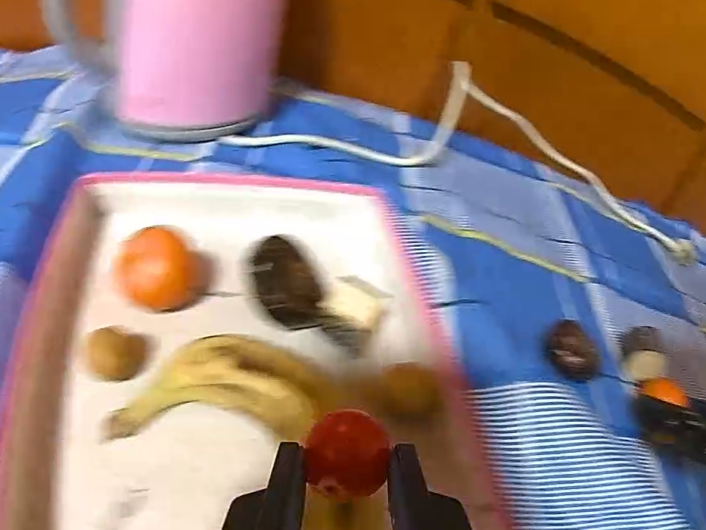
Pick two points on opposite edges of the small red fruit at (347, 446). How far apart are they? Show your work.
True span ≈ 2.4 cm
Edge pixels: (337, 497), (356, 409)
Span in the image = √((356 - 337)² + (497 - 409)²) = 90 px
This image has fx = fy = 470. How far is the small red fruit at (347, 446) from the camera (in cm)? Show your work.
Depth = focal length × true span / span in the image = 470 × 2.4 / 90 = 12.5 cm
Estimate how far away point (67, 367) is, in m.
0.186
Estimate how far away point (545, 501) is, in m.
0.210
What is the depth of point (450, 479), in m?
0.197
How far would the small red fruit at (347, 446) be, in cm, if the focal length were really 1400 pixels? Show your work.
Depth = focal length × true span / span in the image = 1400 × 2.4 / 90 = 37.3 cm
